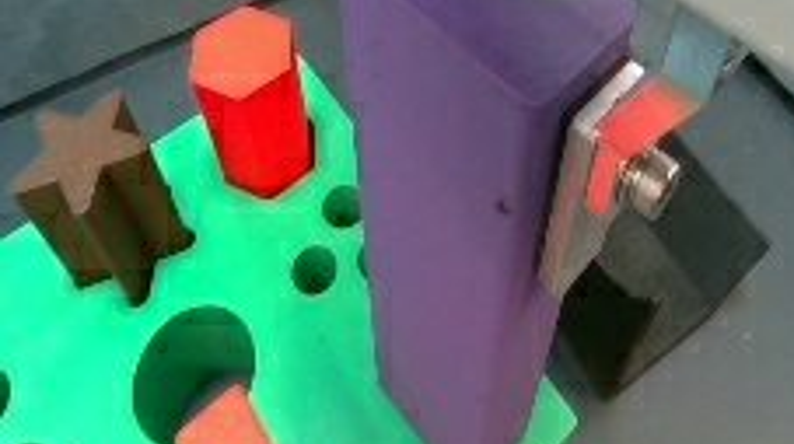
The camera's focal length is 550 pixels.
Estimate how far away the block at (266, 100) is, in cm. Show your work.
Actual span: about 4.6 cm
Opposite edges: (204, 112), (303, 94)
Span in pixels = sqrt((303 - 204)^2 + (112 - 94)^2) = 101 px
Distance from the camera = focal length * actual span / span in pixels = 550 * 4.6 / 101 = 25.0 cm
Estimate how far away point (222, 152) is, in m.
0.268
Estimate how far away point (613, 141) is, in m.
0.104
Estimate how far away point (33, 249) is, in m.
0.265
